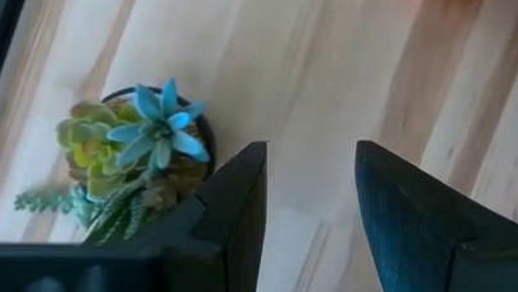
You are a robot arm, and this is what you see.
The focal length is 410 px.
forward reach from the fingertips to the small potted plant - 13 centimetres
the small potted plant L/R of the fingertips - left
